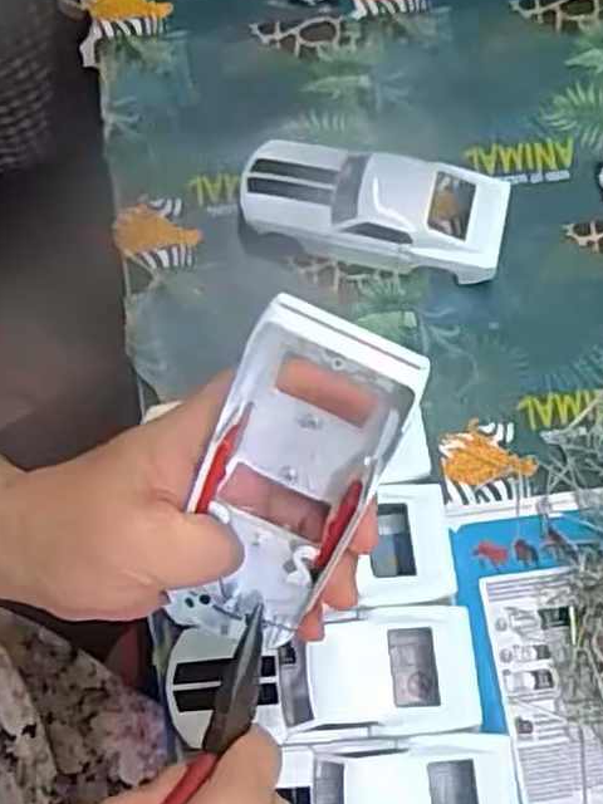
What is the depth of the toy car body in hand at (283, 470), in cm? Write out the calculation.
Edge pixels: (355, 324), (216, 632)
Physical size: about 11.3 cm
Size in pixels = sqrt((355 - 216)^2 + (632 - 324)^2) = 338 px
Focal length: about 910 px
Depth = focal length * physical size / size in pixels = 910 * 11.3 / 338 = 30.4 cm
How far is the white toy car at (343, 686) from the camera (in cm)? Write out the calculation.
Edge pixels: (166, 688), (475, 666)
Physical size: about 13.4 cm
Size in pixels = sqrt((475 - 166)^2 + (688 - 666)^2) = 310 px
Depth = focal length * physical size / size in pixels = 910 * 13.4 / 310 = 39.3 cm
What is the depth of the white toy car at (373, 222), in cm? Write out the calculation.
Edge pixels: (239, 181), (504, 232)
Physical size: about 13.6 cm
Size in pixels = sqrt((504 - 239)^2 + (232 - 181)^2) = 270 px
Depth = focal length * physical size / size in pixels = 910 * 13.6 / 270 = 45.8 cm
